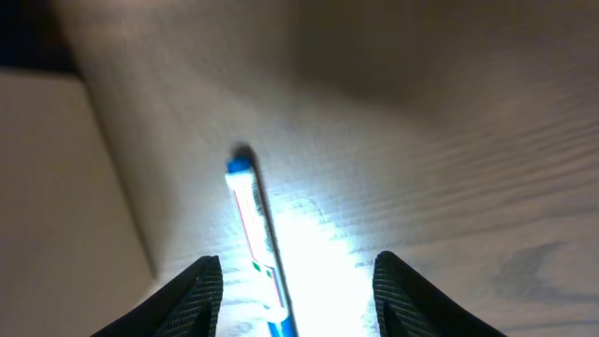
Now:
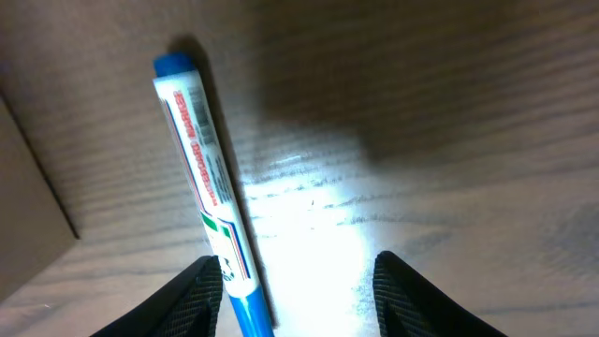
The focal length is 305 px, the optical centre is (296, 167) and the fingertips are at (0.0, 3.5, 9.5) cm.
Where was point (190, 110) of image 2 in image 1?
[250, 196]
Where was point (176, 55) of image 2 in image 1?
[239, 159]
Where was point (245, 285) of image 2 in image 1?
[280, 313]
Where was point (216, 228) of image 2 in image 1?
[261, 271]
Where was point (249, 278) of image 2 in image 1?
[283, 308]
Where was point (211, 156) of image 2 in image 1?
[261, 224]
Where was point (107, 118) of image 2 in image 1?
[189, 197]
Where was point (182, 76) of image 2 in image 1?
[243, 172]
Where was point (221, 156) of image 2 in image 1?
[266, 223]
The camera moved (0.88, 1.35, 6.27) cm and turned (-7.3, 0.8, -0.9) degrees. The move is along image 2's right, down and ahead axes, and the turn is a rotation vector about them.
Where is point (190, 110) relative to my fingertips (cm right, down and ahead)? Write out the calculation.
Match in image 1: (250, 196)
Lens distortion: small
Without the rotation = (250, 196) rotated by (7.3, -0.8, 0.9) degrees = (246, 156)
Disparity in x = 246 - 190 = 56 px
Pixels from centre = 246 - 296 = -50 px
Depth = (focal length · move right - pixels from centre · move ahead) / disparity = (305 · 0.88 - (-50) · 6.27) / 56 = (268.4 - (-313.5)) / 56 = 581.9 / 56 = 10.4 cm
Right of the camera = (x - centre x) · depth / focal length = (190 - 296) · 10.4 / 305 = -3.6 cm
Down from the camera = (y - centre y) · depth / focal length = (110 - 167) · 10.4 / 305 = -1.9 cm
Offset = (right, down, depth) - fingertips = (-3.6, -1.9, 10.4) - (0.0, 3.5, 9.5) = (-3.6, -5.4, 0.9) cm
Would closing now pinch that exact spot? no
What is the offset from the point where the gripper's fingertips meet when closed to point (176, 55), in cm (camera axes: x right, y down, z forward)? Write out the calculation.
Match in image 1: (239, 159)
Lens distortion: small
Without the rotation = (239, 159) rotated by (7.3, -0.8, 0.9) degrees = (234, 119)
Disparity in y = 119 - 55 = 64 px
Pixels from centre = 119 - 167 = -48 px
Depth = (focal length · move down - pixels from centre · move ahead) / disparity = (305 · 1.35 - (-48) · 6.27) / 64 = (411.75 - (-300.96)) / 64 = 712.71 / 64 = 11.1 cm
Right of the camera = (x - centre x) · depth / focal length = (176 - 296) · 11.1 / 305 = -4.4 cm
Down from the camera = (y - centre y) · depth / focal length = (55 - 167) · 11.1 / 305 = -4.1 cm
Offset = (right, down, depth) - fingertips = (-4.4, -4.1, 11.1) - (0.0, 3.5, 9.5) = (-4.4, -7.6, 1.6) cm
Would closing now pinch that exact spot? no
